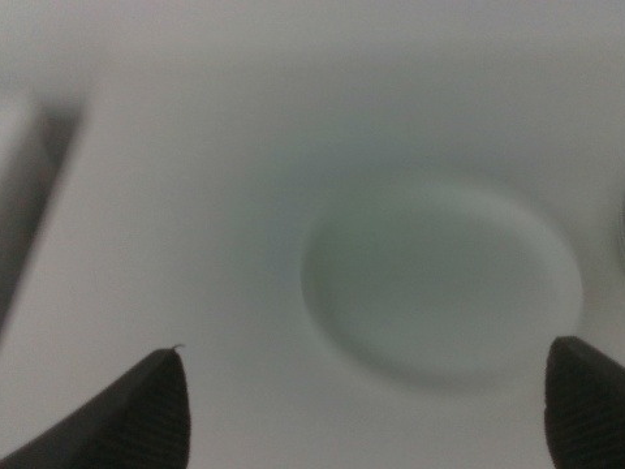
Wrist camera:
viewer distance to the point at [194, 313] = 41.1 centimetres
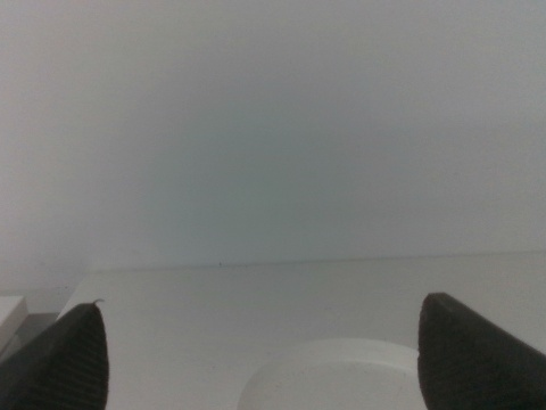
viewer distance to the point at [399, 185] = 65.6 centimetres
